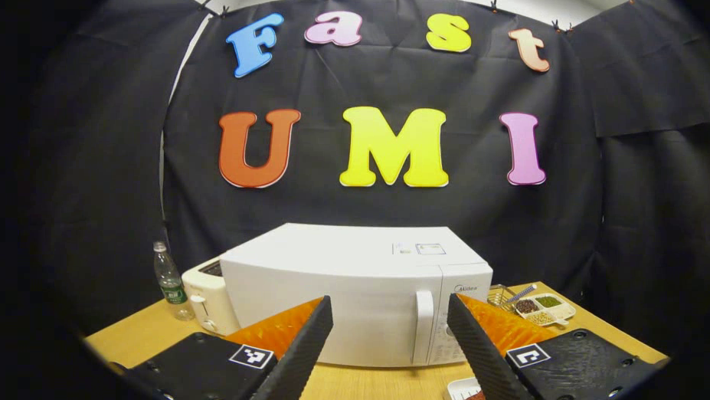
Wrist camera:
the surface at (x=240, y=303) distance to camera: 31.4 cm
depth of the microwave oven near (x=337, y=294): 29.0 cm
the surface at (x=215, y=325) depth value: 36.0 cm
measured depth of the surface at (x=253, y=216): 73.3 cm
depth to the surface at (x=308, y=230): 53.3 cm
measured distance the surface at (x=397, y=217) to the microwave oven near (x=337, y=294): 46.2 cm
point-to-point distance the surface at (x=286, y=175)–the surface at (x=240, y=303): 49.3 cm
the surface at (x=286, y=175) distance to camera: 73.3 cm
